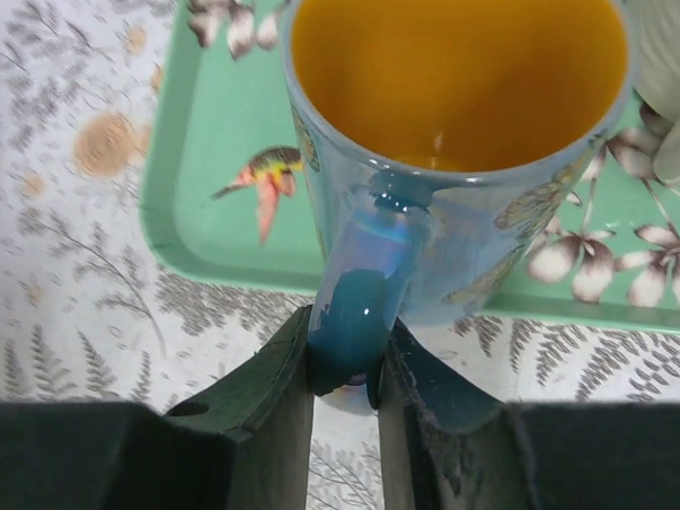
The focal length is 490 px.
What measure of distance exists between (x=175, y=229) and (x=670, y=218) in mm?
237

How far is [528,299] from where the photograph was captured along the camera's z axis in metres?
0.214

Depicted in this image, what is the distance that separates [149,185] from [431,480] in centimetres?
23.7

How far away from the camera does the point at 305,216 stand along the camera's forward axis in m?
0.247

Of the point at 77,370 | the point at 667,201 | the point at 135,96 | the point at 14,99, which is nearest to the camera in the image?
the point at 667,201

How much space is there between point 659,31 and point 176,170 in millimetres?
232

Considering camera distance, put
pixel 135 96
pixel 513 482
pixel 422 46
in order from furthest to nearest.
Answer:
pixel 135 96
pixel 422 46
pixel 513 482

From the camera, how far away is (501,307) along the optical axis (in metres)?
0.209

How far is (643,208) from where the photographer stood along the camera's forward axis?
211 millimetres

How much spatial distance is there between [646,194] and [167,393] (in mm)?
247

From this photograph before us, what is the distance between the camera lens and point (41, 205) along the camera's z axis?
29.1 cm

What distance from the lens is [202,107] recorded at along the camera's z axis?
273mm

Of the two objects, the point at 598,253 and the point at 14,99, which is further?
the point at 14,99

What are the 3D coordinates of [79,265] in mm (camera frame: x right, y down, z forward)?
(-147, 6, 277)

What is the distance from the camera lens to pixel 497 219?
0.371ft

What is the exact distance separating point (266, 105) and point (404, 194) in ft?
0.592

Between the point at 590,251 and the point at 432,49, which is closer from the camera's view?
the point at 432,49

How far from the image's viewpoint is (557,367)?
0.211 meters

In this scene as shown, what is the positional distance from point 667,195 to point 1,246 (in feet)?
1.167

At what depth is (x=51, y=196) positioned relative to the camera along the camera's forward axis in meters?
0.290

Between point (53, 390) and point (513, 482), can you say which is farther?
point (53, 390)

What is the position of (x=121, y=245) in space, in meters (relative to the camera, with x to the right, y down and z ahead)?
(-0.122, -0.005, 0.273)

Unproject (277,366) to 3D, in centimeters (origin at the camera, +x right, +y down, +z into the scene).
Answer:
(-1.2, 2.2, 9.7)
